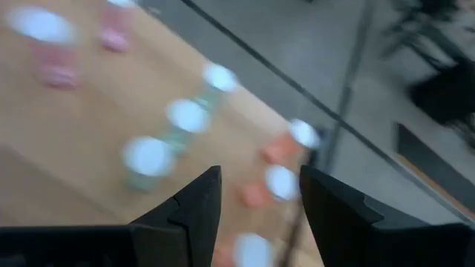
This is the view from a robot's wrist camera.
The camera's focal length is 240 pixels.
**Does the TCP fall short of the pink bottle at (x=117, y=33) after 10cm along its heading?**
yep

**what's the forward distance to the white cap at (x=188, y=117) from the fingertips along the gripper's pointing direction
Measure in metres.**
0.076m

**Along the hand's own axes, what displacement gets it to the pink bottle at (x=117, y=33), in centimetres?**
left 12.9cm; up 6.5cm; forward 14.9cm

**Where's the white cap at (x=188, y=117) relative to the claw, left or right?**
left

